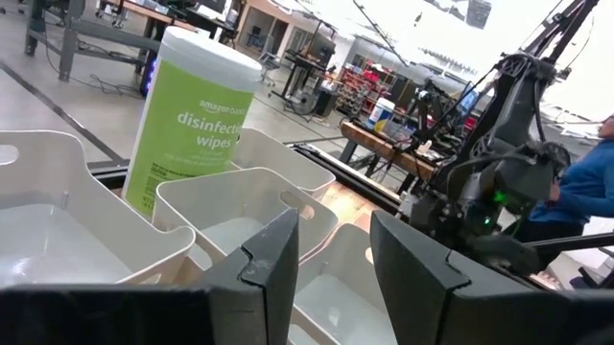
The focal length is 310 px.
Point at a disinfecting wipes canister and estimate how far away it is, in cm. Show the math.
Location: (205, 75)
Endpoints: (142, 115), (234, 145)
Size in the image = √((234 − 142)² + (145 − 115)²) = 97 px
Real size ≈ 9.9 cm
Distance = focal length × real size ÷ size in the image = 310 × 9.9 ÷ 97 = 31.6 cm
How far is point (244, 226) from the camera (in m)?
0.43
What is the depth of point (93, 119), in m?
2.38
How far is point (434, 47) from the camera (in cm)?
461.0
